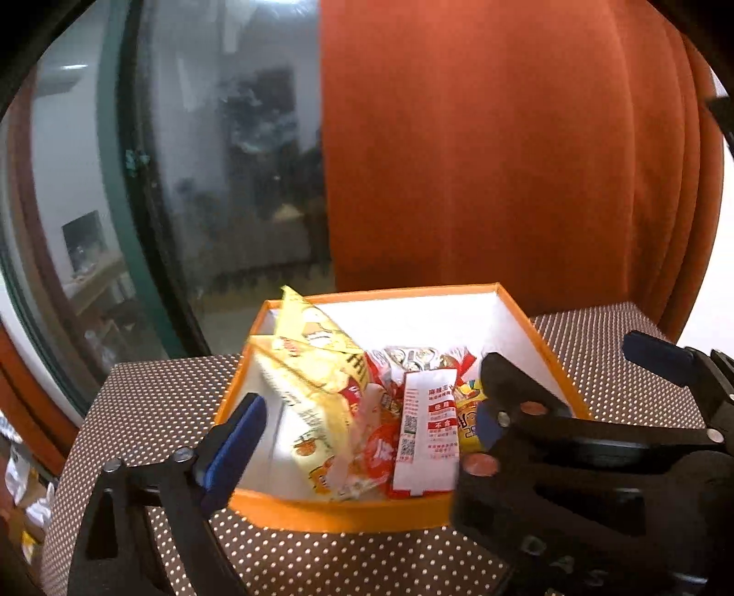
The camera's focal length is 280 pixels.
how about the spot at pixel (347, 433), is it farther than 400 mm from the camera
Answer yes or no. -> no
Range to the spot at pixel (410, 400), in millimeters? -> 270 mm
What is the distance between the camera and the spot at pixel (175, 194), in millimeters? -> 436 mm
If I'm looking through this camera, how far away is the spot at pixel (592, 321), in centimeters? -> 44.8 cm
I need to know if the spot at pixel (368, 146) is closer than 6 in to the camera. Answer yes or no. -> no
